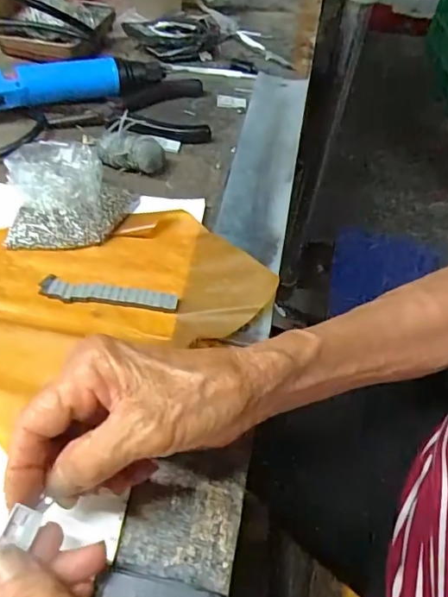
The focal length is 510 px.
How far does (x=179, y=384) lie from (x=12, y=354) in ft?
0.44

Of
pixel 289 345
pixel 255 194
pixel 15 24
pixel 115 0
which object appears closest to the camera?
pixel 289 345

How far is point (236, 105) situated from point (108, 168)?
0.522ft

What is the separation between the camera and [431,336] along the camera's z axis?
296 millimetres

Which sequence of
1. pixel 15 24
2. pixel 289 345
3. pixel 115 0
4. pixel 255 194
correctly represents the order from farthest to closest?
pixel 115 0 > pixel 15 24 > pixel 255 194 > pixel 289 345

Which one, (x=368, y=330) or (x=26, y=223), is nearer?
(x=368, y=330)

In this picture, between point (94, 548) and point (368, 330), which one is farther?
point (368, 330)

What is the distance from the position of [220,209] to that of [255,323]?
0.384ft

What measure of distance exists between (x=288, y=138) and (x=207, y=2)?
12.27 inches

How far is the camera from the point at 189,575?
0.24 meters

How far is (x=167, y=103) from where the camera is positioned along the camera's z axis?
0.51m

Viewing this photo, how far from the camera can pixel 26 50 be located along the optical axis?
56.3 centimetres

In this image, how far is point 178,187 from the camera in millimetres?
426

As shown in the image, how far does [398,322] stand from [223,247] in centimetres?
13.3

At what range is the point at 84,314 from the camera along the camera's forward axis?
0.33 meters

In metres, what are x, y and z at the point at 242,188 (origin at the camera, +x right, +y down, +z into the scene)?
(0.015, -0.091, 0.425)

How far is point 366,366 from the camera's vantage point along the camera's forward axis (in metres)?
0.28

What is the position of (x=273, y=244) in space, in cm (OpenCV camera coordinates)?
(3.6, -4.0, 37.7)

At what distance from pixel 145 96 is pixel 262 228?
215mm

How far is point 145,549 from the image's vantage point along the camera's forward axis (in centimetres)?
24.5

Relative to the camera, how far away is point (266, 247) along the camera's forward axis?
37.4 cm

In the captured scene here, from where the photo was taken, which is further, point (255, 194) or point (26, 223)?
point (255, 194)

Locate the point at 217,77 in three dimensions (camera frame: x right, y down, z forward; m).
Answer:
(-0.008, -0.237, 0.553)
